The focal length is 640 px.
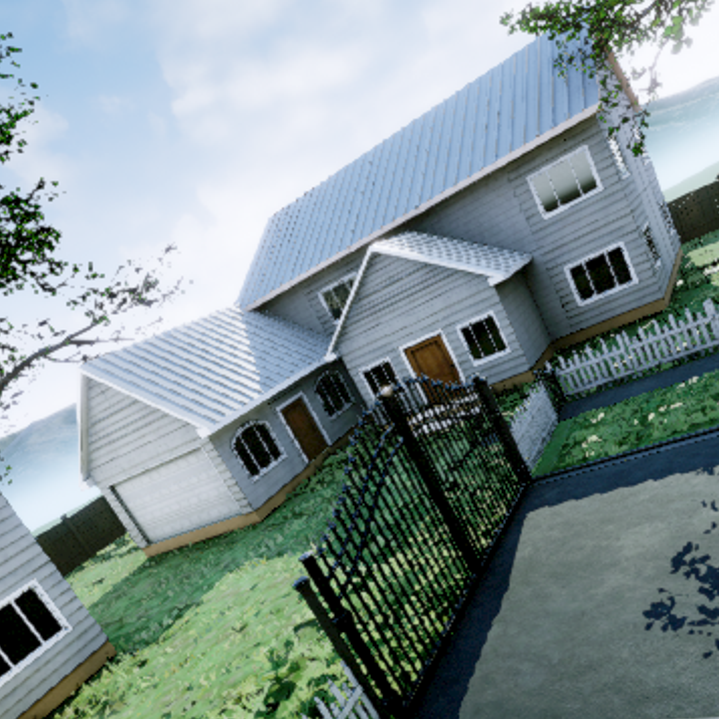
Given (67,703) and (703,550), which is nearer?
(703,550)

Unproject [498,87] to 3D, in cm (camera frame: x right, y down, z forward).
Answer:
(496, -918, 2389)

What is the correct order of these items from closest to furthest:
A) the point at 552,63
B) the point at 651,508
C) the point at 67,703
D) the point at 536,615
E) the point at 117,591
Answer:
the point at 536,615, the point at 651,508, the point at 67,703, the point at 117,591, the point at 552,63

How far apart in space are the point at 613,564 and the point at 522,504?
3.60 metres

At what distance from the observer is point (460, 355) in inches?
811

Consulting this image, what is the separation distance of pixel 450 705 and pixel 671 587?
125 inches

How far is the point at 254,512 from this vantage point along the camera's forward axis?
787 inches

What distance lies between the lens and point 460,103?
83.3ft

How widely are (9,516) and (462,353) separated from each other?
12.9 m

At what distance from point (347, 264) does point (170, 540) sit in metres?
11.8

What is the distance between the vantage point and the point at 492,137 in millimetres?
21899

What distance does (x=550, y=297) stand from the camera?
21700 millimetres

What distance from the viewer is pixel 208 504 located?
68.8ft

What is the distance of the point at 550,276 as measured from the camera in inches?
847

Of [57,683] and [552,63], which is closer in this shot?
[57,683]

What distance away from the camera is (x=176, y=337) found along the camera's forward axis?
23.8 m

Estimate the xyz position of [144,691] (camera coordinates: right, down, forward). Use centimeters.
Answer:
(-412, 638, 1193)

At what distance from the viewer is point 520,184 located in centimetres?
2117

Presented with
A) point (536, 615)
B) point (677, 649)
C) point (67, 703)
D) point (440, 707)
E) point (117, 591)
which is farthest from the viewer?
point (117, 591)

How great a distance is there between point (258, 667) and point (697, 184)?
65605 mm

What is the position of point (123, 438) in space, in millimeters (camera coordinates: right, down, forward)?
(-7493, 2681, 21569)

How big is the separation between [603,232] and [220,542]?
1541 centimetres

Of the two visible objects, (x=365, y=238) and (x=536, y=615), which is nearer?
(x=536, y=615)
